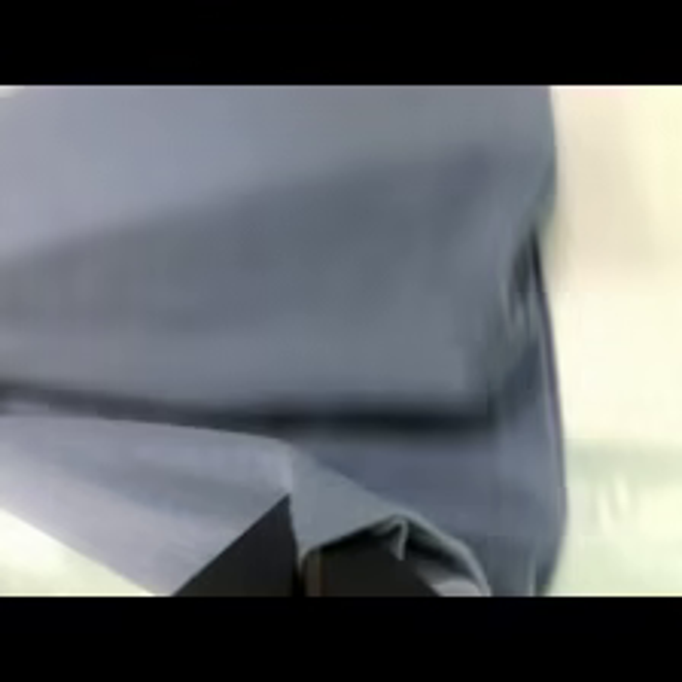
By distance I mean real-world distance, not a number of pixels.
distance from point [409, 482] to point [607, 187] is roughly 118 mm
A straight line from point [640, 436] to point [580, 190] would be 70 mm long.
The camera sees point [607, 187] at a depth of 180 mm.
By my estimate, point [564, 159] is 186 mm from the camera.
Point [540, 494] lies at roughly 222 mm from the camera.
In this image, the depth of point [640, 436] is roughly 194 mm.
